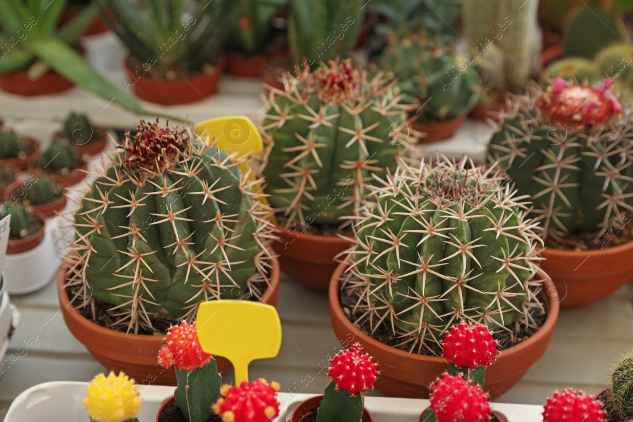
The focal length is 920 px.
the camera and the blooming cactus crown at (579, 104) more than 60cm apart?
A. No
B. Yes

B.

What's the z-distance of the terracotta pot at (430, 368) from the camera?
A. 104.0cm
B. 70.1cm

B.

Where along the depth axis is the small potted cactus at (162, 245), counting from the camera?
A. 71.7cm
B. 134.6cm
C. 38.2cm

A.

How far from the camera would you say the yellow plant marker stake at (239, 332) is?
A. 44.9cm
B. 64.1cm

B.

What's nearer the camera in this picture, the terracotta pot rim at (436, 358) or the spot at (613, 218)?
A. the terracotta pot rim at (436, 358)
B. the spot at (613, 218)

A.

Give the 3D distance separating the terracotta pot at (430, 368) and the blooming cactus crown at (579, 104).
A. 160.5cm
B. 29.0cm
C. 51.3cm
D. 90.7cm

B.

